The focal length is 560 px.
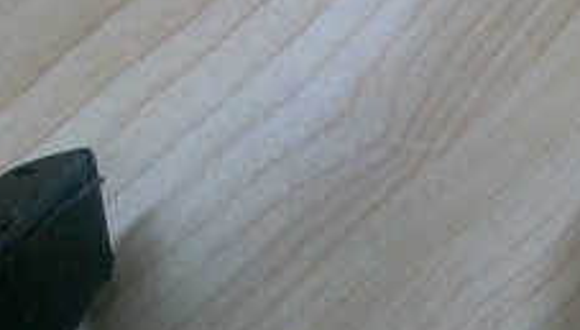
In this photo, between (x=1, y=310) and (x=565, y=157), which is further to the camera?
(x=565, y=157)

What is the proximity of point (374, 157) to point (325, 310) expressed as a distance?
0.030 meters

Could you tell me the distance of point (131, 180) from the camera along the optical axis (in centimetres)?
10.5

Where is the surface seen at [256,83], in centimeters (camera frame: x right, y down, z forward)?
(-0.6, -1.6, 11.2)

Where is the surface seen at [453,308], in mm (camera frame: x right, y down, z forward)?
(28, 24, 91)

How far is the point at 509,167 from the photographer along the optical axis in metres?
0.101

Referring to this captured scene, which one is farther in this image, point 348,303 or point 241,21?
point 241,21

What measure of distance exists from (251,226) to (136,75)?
0.040 m

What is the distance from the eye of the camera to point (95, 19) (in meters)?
0.121

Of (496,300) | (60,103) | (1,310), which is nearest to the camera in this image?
(1,310)

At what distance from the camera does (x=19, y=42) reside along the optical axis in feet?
0.393

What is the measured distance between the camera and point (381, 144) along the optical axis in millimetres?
104

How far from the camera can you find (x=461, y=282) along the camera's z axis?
92 mm

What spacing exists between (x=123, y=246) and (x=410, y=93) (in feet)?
0.199

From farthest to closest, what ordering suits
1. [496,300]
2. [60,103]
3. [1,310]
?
[60,103], [496,300], [1,310]

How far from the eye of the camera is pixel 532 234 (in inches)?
3.74

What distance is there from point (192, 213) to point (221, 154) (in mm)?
12

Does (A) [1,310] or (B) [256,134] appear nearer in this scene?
(A) [1,310]

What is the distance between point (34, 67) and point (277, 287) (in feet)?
0.221

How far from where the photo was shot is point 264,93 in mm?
111

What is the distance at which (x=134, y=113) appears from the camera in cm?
11.1

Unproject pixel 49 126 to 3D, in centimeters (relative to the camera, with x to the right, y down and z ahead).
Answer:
(-4.6, -0.7, 11.1)
